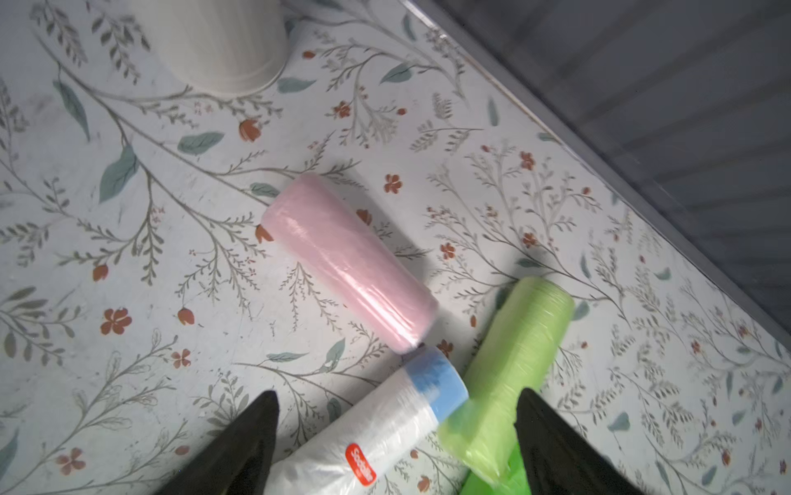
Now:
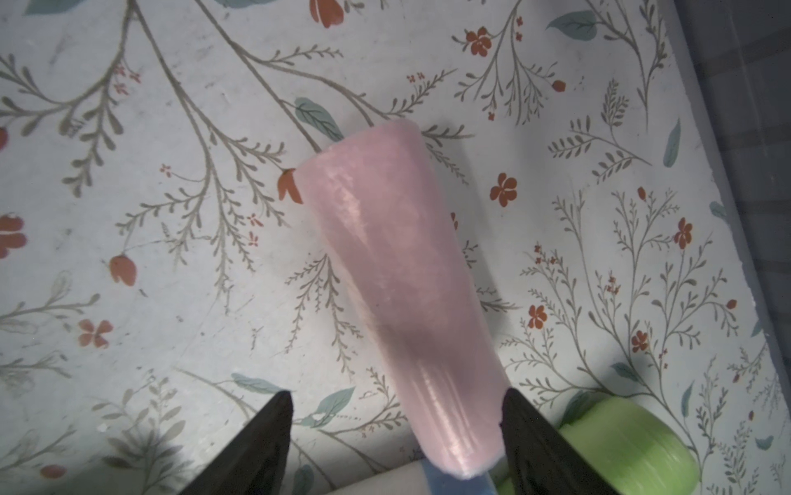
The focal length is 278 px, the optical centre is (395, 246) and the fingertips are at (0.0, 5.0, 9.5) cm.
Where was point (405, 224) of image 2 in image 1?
[323, 221]
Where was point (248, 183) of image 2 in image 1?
[239, 241]
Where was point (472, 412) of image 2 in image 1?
[400, 306]
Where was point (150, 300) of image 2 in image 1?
[206, 328]
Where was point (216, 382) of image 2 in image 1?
[259, 363]
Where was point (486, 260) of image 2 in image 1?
[399, 229]
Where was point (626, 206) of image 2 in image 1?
[477, 160]
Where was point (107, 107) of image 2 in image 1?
[152, 232]
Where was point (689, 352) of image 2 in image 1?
[570, 233]
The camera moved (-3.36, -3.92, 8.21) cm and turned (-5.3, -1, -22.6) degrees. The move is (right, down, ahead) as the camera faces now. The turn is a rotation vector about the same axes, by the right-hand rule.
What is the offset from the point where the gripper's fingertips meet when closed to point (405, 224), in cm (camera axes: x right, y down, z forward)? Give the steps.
Match in image 1: (323, 221)
Lens distortion: small
With the camera's turn undone = (323, 221) rotated by (5.3, 1, 22.6) degrees = (347, 170)
Shift in x = 347 − 405 = -58 px
Pixels from centre = 347 − 395 = -48 px
Depth = (focal length × move right − pixels from centre × move ahead) / shift = (278 × (-3.36) − (-48) × 8.21) / (-58) = (-934.08 − (-394.08)) / (-58) = -540 / (-58) = 9.3 cm
Right of the camera = (x − centre x) × depth / focal length = (405 − 395) × 9.3 / 278 = 0.3 cm
Down from the camera = (y − centre y) × depth / focal length = (224 − 246) × 9.3 / 278 = -0.7 cm
From the fingertips = (right, down, depth) − fingertips = (0.3, -0.7, 9.3) − (0.0, 5.0, 9.5) = (0.3, -5.7, -0.2) cm
Is that point where the fingertips would close? no
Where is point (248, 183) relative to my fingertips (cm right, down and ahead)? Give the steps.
Match in image 1: (239, 241)
Lens distortion: small, but non-square pixels can throw off triangulation
Depth ≈ 11.9 cm
Right of the camera ≈ -6.3 cm
Down from the camera ≈ -2.5 cm
From the fingertips = (right, down, depth) − fingertips = (-6.3, -2.5, 11.9) − (0.0, 5.0, 9.5) = (-6.3, -7.5, 2.4) cm
Is that point where the fingertips would close? no
